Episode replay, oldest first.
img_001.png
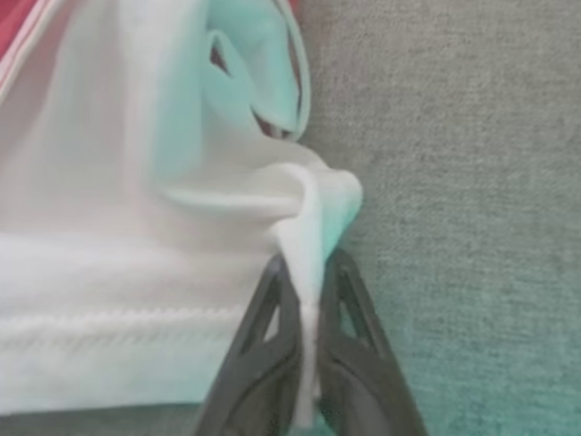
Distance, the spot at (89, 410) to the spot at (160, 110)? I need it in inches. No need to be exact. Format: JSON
{"result_in": 2}
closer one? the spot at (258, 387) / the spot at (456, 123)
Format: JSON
{"result": "spot at (258, 387)"}
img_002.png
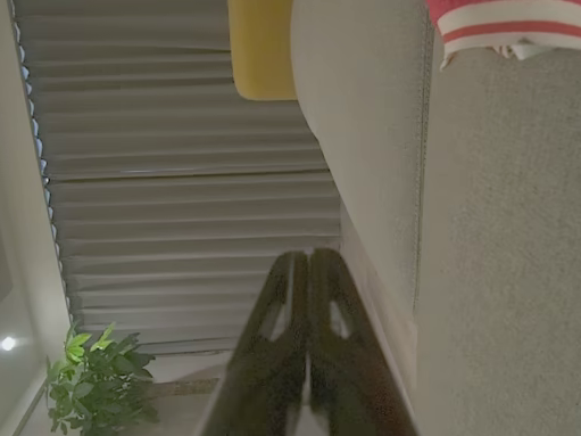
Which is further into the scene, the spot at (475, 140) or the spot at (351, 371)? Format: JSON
{"result": "spot at (475, 140)"}
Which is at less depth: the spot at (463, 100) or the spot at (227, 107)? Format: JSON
{"result": "spot at (463, 100)"}
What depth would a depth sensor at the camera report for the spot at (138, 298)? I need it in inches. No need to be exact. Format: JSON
{"result_in": 165}
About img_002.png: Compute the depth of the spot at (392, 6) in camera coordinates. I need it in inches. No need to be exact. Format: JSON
{"result_in": 23}
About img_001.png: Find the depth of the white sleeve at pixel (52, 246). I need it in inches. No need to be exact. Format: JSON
{"result_in": 4}
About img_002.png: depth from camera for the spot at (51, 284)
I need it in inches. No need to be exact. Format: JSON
{"result_in": 161}
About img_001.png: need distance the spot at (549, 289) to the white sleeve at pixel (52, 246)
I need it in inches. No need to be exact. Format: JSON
{"result_in": 4}
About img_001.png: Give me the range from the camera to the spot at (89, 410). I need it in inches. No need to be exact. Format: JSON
{"result_in": 4}
